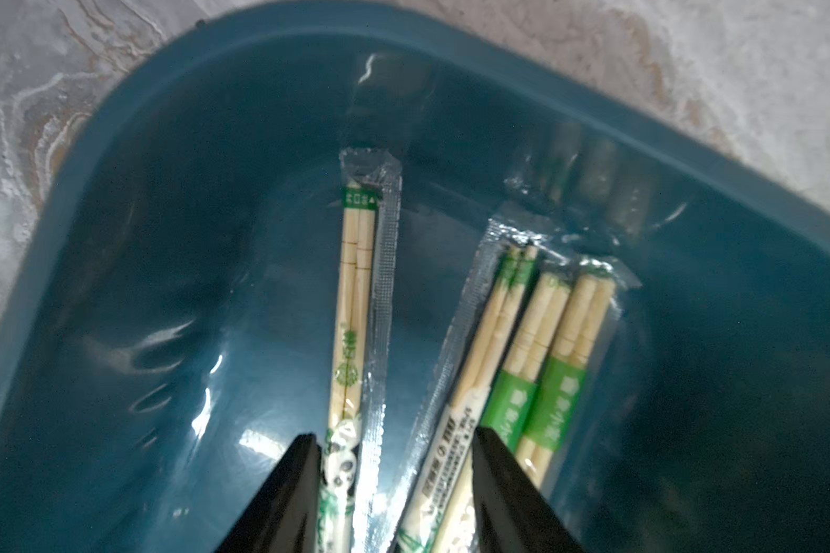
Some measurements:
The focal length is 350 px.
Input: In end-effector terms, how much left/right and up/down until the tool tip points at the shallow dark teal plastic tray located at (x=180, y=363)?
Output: 7.3 cm left / 0.0 cm up
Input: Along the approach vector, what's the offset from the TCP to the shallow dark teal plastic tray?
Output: 2.8 cm
